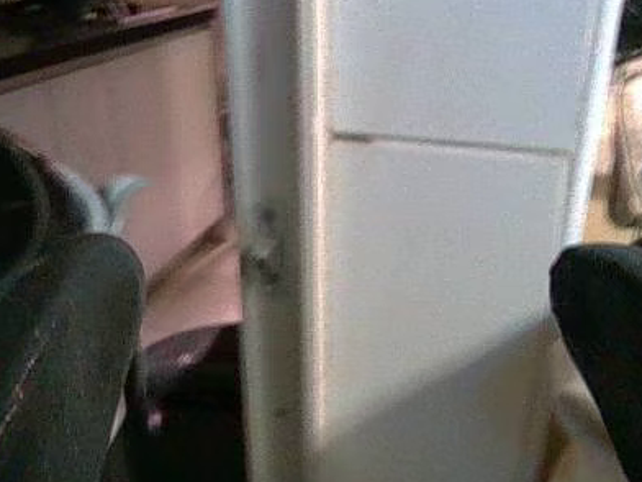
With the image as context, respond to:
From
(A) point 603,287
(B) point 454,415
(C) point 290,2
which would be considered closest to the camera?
(A) point 603,287

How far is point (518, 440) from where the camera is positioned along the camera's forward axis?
428mm

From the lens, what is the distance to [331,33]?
33.8 centimetres

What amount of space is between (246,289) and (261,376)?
71 mm

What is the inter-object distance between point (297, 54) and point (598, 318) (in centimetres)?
27.5

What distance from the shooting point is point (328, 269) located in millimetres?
408

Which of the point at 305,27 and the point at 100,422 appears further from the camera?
the point at 305,27

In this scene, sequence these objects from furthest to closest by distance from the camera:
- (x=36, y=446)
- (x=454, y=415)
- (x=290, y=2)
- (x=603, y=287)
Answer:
(x=454, y=415), (x=290, y=2), (x=603, y=287), (x=36, y=446)

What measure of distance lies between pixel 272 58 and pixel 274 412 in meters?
0.249

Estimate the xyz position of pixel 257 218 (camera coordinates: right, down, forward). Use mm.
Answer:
(-37, -13, 392)

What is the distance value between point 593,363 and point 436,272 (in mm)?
293

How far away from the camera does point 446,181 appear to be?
1.178 ft

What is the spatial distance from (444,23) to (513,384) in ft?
0.710

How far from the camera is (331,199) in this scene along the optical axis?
384mm

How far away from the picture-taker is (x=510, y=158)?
34.3cm

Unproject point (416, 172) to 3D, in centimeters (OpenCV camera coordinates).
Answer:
(5.1, -3.7, 36.1)

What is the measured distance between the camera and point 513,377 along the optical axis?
0.407 m

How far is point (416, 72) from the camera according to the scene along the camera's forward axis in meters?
0.334

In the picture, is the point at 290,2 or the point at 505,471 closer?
the point at 290,2

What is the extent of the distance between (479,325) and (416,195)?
8.8 centimetres

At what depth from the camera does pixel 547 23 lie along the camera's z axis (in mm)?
307

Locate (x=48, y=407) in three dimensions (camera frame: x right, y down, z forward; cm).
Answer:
(-2.8, 1.7, 6.9)

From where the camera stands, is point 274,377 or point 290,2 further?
point 274,377
